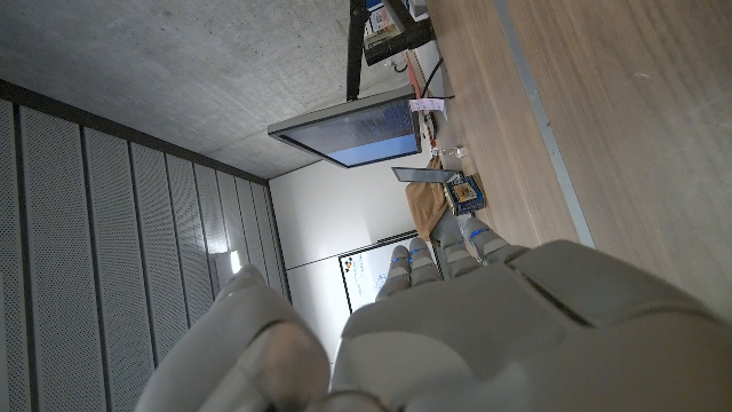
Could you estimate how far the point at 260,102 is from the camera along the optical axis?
5.157 feet

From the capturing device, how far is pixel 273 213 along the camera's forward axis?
8.516ft

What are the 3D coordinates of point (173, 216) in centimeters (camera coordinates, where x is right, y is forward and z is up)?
(-121.0, 158.2, 1.1)

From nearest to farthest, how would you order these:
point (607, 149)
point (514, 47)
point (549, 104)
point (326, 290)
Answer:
point (607, 149)
point (549, 104)
point (514, 47)
point (326, 290)

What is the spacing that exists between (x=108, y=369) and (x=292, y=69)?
1.551 m

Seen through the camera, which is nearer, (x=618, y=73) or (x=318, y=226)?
(x=618, y=73)

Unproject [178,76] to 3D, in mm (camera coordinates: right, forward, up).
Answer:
(-930, 1253, 648)

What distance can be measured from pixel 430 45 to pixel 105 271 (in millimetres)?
1644

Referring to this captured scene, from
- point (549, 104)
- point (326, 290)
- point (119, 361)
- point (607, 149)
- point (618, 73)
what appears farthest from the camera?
point (326, 290)

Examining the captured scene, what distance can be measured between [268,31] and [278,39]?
60mm

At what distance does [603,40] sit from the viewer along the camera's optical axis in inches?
6.15

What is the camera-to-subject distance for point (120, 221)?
130.6 cm

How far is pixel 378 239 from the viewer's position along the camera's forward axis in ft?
7.613

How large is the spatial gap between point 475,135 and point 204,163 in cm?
207.1

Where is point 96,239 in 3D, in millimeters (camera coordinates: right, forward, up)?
(-1272, 1191, -91)

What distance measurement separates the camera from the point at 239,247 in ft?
6.612

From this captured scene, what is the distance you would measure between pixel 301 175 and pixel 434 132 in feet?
5.488

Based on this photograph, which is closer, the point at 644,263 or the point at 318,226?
the point at 644,263

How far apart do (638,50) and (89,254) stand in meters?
1.745

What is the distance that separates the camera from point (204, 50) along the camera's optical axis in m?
1.166

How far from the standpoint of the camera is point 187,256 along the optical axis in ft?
5.189

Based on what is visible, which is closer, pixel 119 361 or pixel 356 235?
pixel 119 361

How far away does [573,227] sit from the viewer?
0.784 ft
